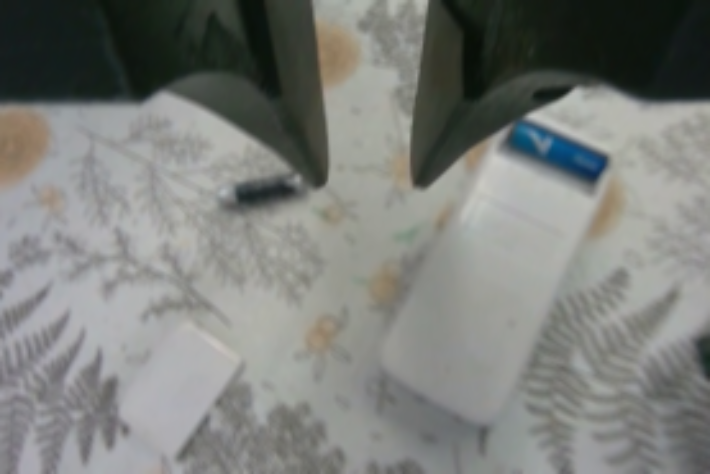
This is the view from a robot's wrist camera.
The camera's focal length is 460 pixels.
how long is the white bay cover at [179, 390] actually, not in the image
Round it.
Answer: 5 cm
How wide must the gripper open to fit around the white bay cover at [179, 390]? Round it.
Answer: 3 cm
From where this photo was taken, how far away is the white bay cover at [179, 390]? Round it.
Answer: 19 cm
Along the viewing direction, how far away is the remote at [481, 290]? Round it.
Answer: 18 cm
